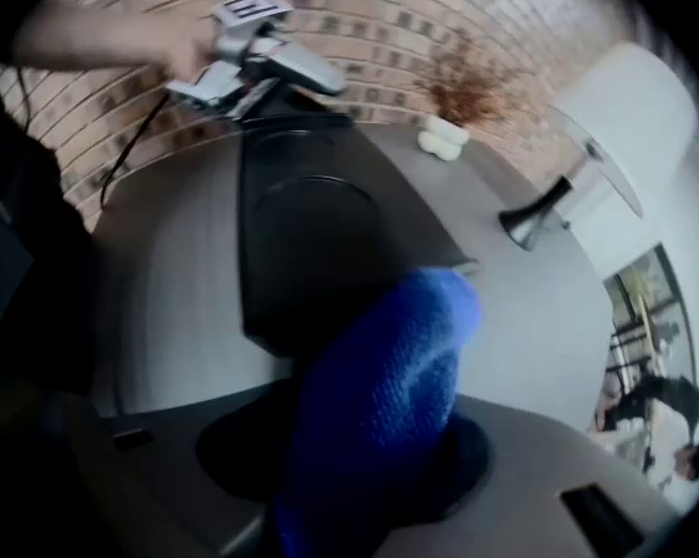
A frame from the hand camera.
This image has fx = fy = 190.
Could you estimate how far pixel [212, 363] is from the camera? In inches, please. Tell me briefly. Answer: Maybe 4.9in.
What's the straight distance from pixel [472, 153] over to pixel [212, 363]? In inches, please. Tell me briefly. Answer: About 28.9in, straight-line.
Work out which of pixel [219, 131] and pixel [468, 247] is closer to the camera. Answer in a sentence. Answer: Pixel [468, 247] is closer.
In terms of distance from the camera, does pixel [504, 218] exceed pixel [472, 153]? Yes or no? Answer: No
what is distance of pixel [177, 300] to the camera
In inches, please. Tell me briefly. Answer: Maybe 5.5in.
